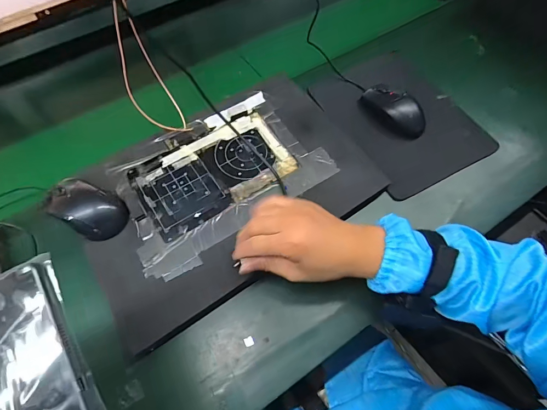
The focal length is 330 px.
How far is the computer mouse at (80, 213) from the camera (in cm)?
42.4
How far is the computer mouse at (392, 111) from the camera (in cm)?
53.7
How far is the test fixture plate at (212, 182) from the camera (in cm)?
47.1
